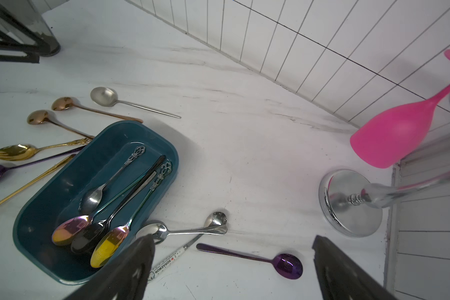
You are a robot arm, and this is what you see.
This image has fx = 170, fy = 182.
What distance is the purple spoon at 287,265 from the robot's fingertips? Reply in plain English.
The gap between the jaw tips and the purple spoon at 287,265 is about 29 centimetres.

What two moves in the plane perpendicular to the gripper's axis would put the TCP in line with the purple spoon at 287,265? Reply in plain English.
In gripper coordinates, pointing the fingers straight at the purple spoon at 287,265 calls for a shift of 10 centimetres right and 24 centimetres down.

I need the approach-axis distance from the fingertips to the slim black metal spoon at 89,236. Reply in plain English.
Along where the gripper points, the separation between its tips and the slim black metal spoon at 89,236 is 14 centimetres.

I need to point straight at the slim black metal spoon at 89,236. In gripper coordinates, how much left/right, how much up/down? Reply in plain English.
The alignment correction needed for the slim black metal spoon at 89,236 in the gripper's frame is 25 centimetres left and 17 centimetres down.

